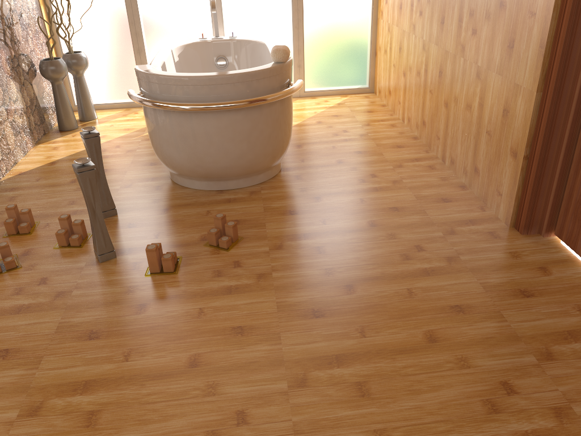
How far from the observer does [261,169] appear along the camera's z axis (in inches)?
114

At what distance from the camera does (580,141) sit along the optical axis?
2098 mm

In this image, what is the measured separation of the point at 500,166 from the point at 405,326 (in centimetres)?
109

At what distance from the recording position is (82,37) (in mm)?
4245

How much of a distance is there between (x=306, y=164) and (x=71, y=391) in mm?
2010

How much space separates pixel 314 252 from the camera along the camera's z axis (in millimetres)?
2297

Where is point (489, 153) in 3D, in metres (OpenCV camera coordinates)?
(1.02, -0.33, 2.57)

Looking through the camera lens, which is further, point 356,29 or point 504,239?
point 356,29

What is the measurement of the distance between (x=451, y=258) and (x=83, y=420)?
1568mm

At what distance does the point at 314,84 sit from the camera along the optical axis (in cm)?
465

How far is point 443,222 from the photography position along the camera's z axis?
2.50 m

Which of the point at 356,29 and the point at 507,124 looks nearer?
the point at 507,124

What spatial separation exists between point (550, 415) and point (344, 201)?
150 centimetres

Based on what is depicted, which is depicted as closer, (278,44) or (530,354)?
(530,354)

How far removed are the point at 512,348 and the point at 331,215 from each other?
114 cm

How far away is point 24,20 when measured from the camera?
3.65 m

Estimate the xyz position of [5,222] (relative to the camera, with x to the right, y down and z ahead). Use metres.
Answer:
(-1.42, 0.02, 2.51)

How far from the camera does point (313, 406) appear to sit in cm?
154

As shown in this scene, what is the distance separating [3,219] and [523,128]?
2644 millimetres

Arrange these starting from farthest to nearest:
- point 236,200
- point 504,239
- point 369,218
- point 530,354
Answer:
point 236,200
point 369,218
point 504,239
point 530,354

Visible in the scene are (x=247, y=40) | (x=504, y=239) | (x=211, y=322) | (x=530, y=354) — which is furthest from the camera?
(x=247, y=40)

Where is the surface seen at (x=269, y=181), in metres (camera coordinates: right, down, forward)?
(-0.13, -0.22, 3.01)

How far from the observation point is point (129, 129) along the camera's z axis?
398cm
